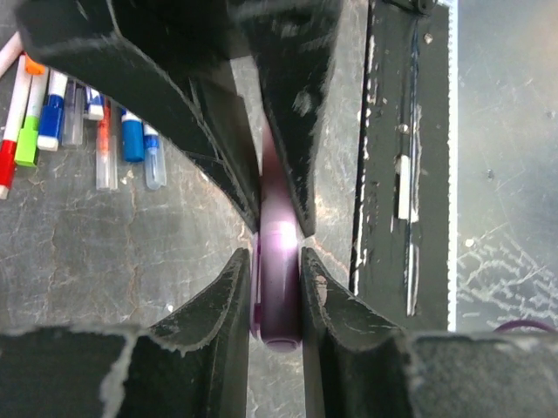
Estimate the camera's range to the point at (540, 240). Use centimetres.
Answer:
46.8 cm
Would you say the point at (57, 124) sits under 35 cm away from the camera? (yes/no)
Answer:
Yes
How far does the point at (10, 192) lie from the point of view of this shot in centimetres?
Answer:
26.7 cm
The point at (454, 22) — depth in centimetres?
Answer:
47.8 cm
